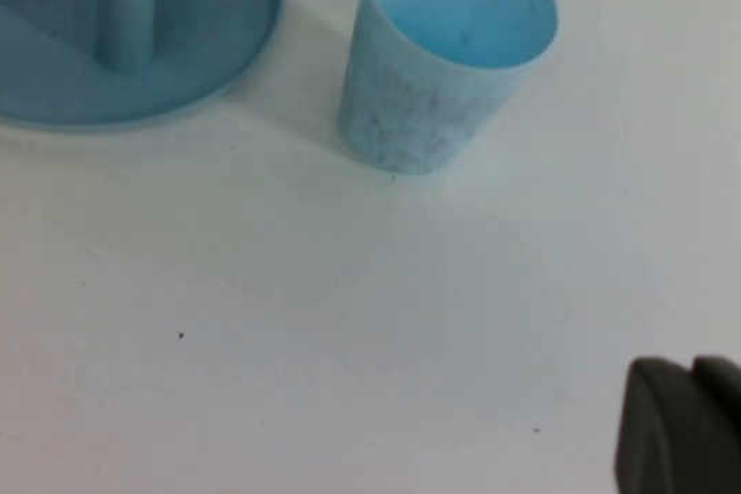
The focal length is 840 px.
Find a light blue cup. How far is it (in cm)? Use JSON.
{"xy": [456, 18], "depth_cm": 37.0}
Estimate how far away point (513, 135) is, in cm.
40.9
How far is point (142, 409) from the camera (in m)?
0.295
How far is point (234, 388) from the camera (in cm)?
30.7
